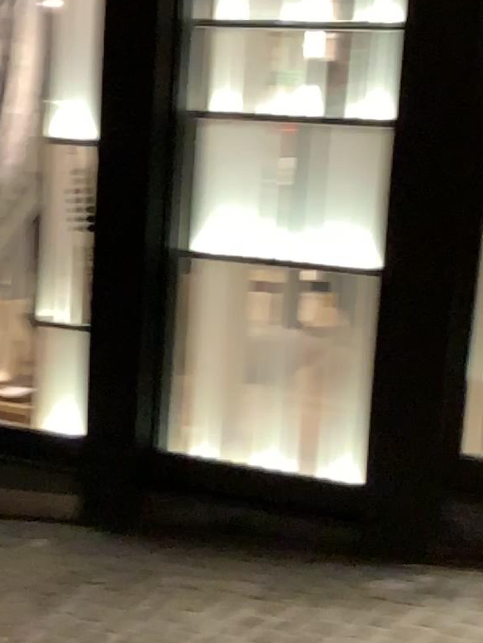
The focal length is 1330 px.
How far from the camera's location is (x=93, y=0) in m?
4.36

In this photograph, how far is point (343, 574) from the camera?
4083 mm

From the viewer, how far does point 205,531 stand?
4429 millimetres

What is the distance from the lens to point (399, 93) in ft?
13.3
